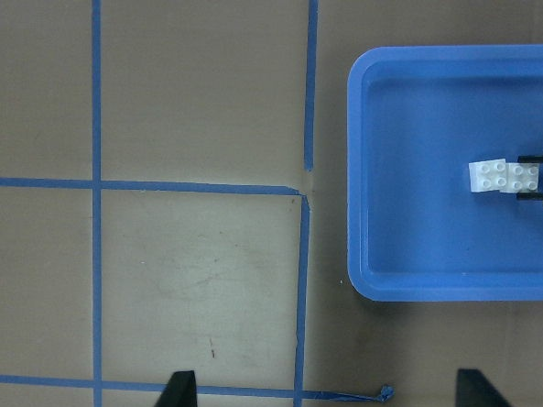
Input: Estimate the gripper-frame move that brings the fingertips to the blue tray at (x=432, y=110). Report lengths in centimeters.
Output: Right: 13.6 cm, then up: 14.4 cm, then forward: 32.6 cm
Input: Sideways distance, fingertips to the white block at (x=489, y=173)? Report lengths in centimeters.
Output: Right: 19.1 cm
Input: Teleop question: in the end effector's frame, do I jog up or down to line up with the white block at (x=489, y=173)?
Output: Up
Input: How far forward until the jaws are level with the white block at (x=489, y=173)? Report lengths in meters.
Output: Approximately 0.302 m
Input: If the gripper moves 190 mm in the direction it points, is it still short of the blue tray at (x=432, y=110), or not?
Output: Yep
